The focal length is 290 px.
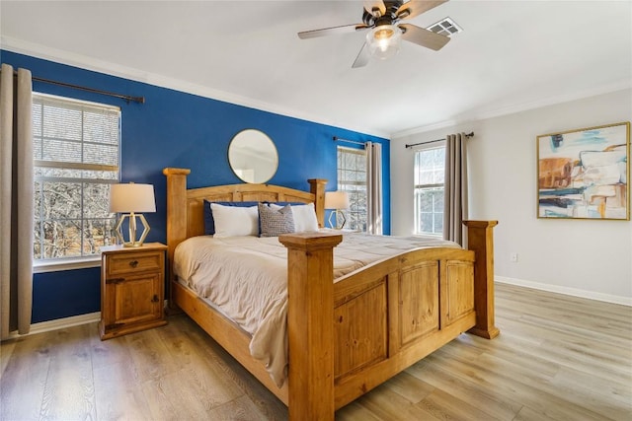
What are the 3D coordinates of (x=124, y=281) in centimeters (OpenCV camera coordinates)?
(-161, 60, 245)

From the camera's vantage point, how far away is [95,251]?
285cm

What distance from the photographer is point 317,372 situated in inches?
50.7

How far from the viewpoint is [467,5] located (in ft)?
6.81

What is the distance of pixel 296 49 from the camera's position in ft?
8.65

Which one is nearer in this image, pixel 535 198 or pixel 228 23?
pixel 228 23

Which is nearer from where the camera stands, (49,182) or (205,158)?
(49,182)

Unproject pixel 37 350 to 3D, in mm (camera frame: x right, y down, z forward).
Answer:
(-2084, 1047, 2166)

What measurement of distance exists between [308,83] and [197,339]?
9.32 ft

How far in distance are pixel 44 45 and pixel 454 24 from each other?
11.3 ft

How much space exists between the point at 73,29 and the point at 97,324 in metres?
2.52

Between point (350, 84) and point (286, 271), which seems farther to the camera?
point (350, 84)

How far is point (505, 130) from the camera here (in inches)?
161

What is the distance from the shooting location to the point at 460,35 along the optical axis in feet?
8.00

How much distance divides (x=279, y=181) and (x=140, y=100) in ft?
6.06

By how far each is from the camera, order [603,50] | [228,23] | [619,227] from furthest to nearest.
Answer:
[619,227], [603,50], [228,23]

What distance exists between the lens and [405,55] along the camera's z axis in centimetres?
276

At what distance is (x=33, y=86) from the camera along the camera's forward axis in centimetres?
251

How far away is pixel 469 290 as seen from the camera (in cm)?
240

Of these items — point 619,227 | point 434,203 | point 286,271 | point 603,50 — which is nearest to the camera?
point 286,271

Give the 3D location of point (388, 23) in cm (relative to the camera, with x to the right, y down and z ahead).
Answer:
(47, -121, 188)

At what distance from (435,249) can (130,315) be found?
8.35 feet

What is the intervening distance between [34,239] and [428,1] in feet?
11.7
